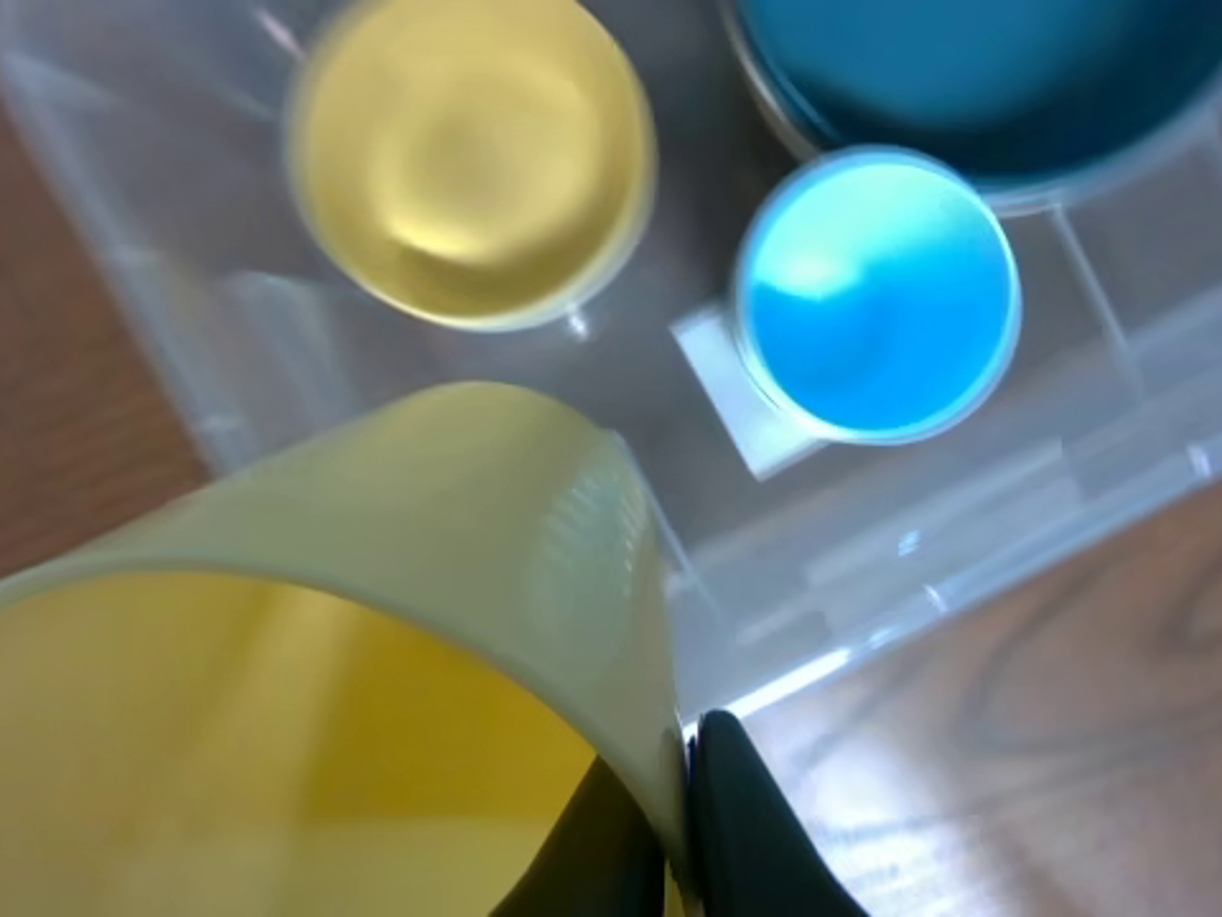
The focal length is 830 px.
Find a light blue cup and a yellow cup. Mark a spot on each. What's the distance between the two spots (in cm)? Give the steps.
Light blue cup: at (877, 289), depth ≈ 30.3 cm
Yellow cup: at (469, 136), depth ≈ 32.2 cm
Gap across the image ≈ 16.7 cm
Depth gap = 32.2 − 30.3 = 1.9 cm
Distance = √(gap across the image² + depth gap²) = √(16.7² + 1.9²) = 16.8 cm
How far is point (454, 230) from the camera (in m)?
0.324
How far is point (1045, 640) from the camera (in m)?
0.359
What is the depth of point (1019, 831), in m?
0.364
